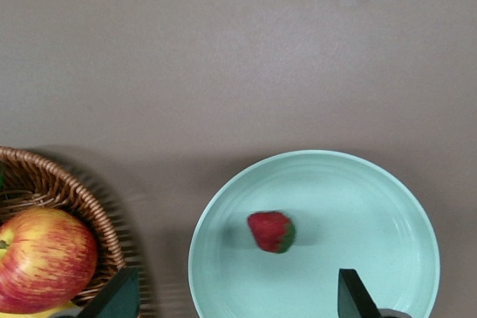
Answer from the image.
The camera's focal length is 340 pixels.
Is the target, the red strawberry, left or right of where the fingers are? right
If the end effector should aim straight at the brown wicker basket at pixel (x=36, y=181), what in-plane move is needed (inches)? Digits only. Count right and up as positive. (-6.9, +1.0)
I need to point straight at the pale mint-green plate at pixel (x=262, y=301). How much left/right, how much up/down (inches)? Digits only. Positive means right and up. (+0.5, -3.2)
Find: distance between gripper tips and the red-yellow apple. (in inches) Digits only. 5.9
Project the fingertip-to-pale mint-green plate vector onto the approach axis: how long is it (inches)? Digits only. 4.7
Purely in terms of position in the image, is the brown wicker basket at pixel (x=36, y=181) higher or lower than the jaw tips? higher
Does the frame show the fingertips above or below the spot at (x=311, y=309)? above
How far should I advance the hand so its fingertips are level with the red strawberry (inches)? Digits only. 3.6
